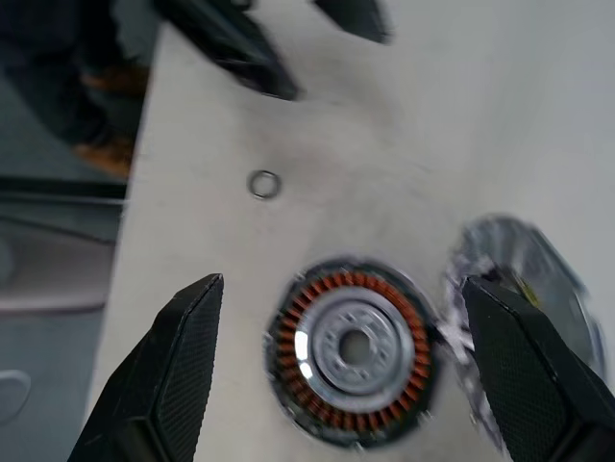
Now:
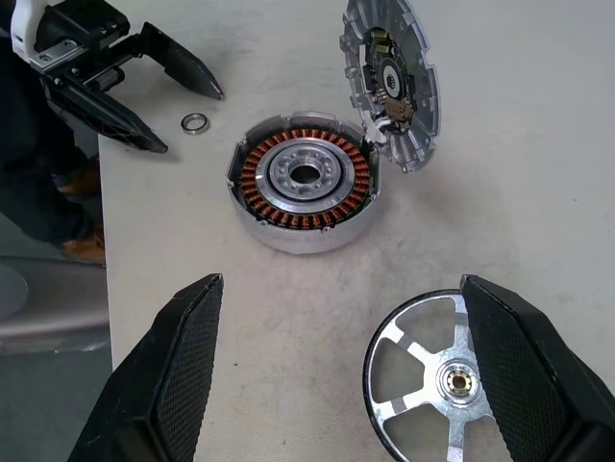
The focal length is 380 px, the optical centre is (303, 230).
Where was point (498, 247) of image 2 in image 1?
hidden
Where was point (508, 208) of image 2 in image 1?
hidden
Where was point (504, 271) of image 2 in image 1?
hidden
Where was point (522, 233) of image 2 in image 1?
hidden
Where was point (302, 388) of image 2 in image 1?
out of view
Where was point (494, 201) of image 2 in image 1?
hidden
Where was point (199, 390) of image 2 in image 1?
on the gripper
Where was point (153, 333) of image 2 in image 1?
on the gripper
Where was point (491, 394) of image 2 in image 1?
on the gripper
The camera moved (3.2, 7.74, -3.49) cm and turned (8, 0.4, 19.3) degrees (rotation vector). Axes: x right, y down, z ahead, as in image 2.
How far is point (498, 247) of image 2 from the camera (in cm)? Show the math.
In image 1: hidden, so can't triangulate
Estimated depth ≈ 21.9 cm
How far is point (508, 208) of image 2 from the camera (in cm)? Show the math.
In image 1: hidden, so can't triangulate
Estimated depth ≈ 23.4 cm
